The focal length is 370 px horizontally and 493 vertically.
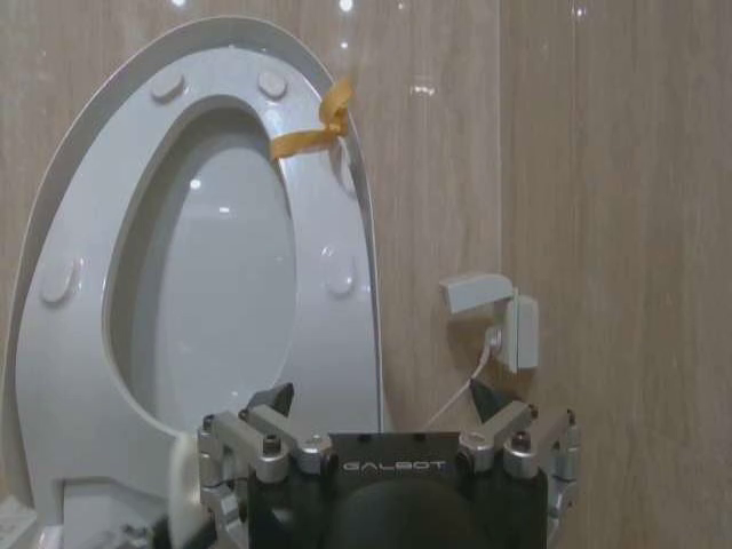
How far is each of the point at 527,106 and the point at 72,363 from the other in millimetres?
714

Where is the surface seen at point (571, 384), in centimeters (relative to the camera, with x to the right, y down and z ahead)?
(27.5, 11.4, 50.4)

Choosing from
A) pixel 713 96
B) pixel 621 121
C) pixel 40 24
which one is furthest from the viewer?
pixel 40 24

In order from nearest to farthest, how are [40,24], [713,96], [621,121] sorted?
[713,96]
[621,121]
[40,24]

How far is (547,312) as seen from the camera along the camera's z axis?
0.574m

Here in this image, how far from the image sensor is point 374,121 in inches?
28.60

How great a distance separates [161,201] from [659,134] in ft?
1.837

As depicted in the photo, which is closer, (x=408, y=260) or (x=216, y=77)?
(x=216, y=77)

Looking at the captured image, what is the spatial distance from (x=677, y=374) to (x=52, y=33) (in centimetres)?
105.8

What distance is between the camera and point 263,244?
464 mm

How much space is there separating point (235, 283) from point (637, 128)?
48.1 centimetres

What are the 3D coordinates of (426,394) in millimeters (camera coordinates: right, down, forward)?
(104, 169, 694)

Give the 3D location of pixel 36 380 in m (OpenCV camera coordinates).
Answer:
(-0.339, 0.081, 0.369)

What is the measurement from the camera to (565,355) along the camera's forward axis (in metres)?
0.522

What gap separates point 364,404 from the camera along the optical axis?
38.3 cm

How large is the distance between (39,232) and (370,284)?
1.259 feet

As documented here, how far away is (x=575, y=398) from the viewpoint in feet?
1.622

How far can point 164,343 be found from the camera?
17.39 inches

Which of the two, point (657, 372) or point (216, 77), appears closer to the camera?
point (657, 372)

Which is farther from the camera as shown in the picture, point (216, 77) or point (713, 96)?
point (216, 77)

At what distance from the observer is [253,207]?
47.1cm

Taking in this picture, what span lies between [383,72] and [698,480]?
0.656 m

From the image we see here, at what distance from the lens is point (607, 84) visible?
0.455 m
